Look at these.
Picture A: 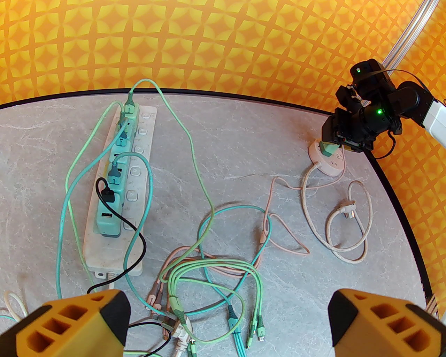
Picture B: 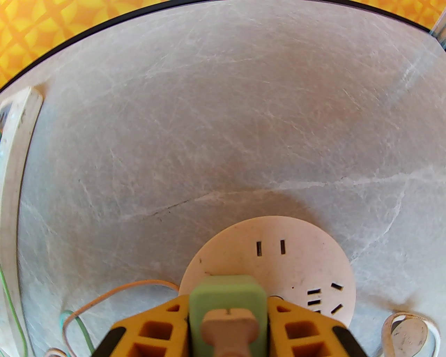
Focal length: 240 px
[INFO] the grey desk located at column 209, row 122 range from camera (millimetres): 166
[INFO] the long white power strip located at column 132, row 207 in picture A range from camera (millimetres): 293
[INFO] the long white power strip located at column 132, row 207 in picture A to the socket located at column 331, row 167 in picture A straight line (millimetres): 424
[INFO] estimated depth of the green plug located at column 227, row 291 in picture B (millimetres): 68
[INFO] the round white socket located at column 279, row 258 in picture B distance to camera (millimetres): 112
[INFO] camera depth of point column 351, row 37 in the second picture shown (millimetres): 184
